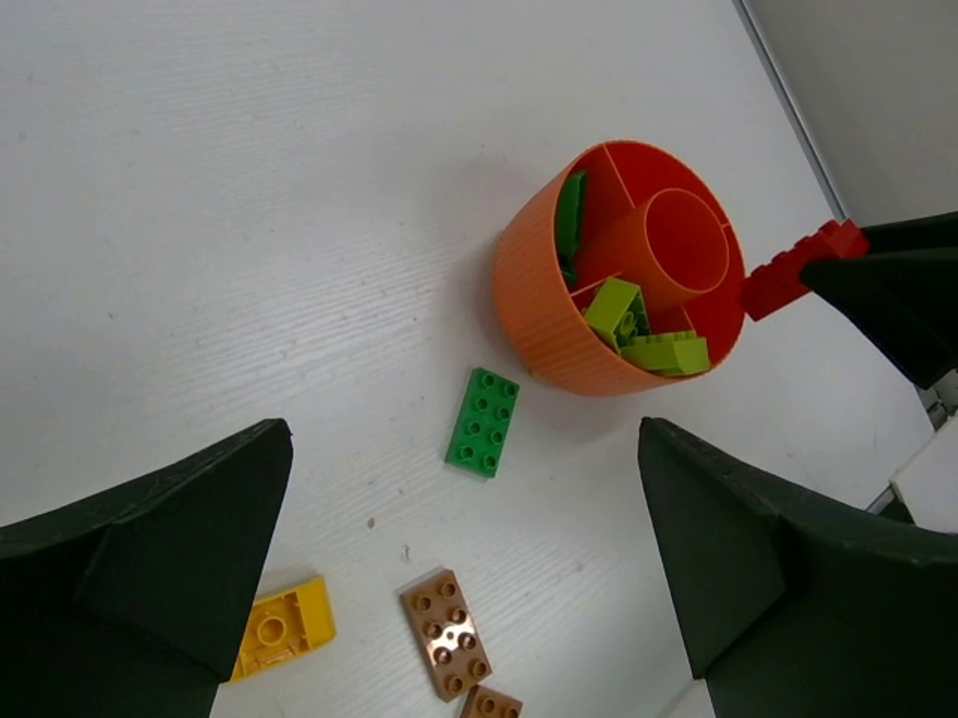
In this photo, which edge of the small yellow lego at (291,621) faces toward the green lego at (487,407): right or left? Right.
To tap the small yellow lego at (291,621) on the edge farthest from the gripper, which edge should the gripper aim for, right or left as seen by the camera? Left.
